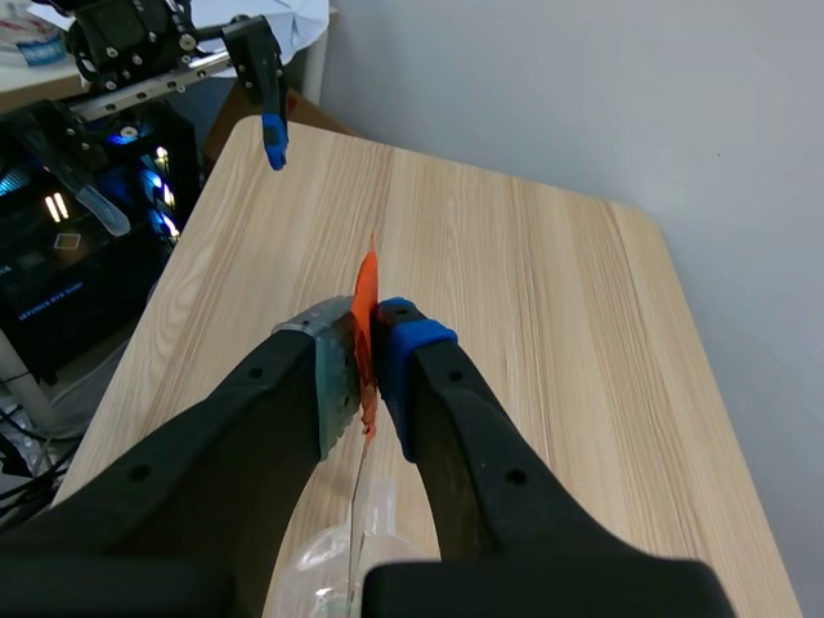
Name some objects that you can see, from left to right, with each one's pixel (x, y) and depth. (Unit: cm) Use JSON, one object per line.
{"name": "black computer case", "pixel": [67, 282], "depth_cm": 99.9}
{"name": "brown cardboard box", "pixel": [236, 107], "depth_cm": 99.2}

